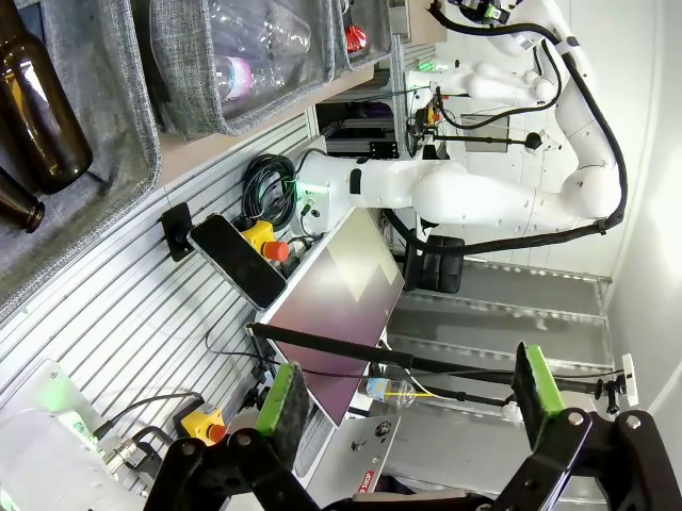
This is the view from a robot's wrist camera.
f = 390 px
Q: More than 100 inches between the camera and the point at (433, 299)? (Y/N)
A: Y
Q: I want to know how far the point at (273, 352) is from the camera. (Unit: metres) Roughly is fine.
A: Around 0.81 metres
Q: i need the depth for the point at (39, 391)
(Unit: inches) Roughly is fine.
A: Around 14 inches
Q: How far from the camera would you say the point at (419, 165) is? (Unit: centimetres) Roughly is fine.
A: Around 81 centimetres
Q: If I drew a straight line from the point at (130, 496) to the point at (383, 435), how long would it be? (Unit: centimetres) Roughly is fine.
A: Around 82 centimetres
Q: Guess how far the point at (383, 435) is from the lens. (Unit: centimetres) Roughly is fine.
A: Around 100 centimetres
